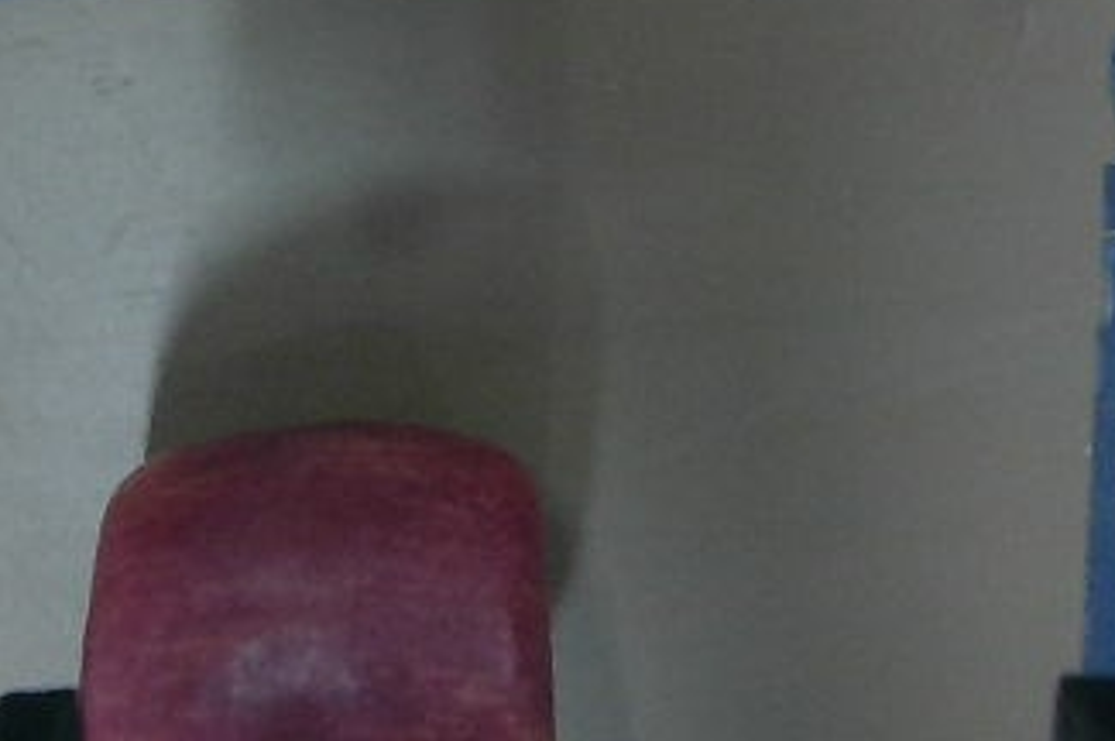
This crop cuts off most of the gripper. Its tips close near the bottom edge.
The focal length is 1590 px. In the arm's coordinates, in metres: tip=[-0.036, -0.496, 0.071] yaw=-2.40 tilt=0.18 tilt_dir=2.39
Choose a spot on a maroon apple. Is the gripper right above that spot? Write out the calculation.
Maroon apple: pixel (313, 653)
Going straight down, the gripper lands at: (506, 328)
Offset right in the picture: about -0.029 m
Offset up in the picture: about -0.021 m
Picture right, in the arm's axes = (cos(yaw), sin(yaw)) = (cos(-2.40), sin(-2.40)) = (-0.737, -0.675)
Picture up, in the arm's axes = (-sin(yaw), cos(yaw)) = (0.675, -0.737)
Move = offset right * picture right + offset up * picture up = -0.029 * (-0.737, -0.675) + (-0.021) * (0.675, -0.737) = (0.007, 0.035) m
Goal = tip + move = (-0.036, -0.496) + (0.007, 0.035) = (-0.029, -0.461) m
Length of the move = sqrt(0.007^2 + 0.035^2) = 0.036 m
Lined up (within 0.02 m)? 0.036 >= 0.02, so no
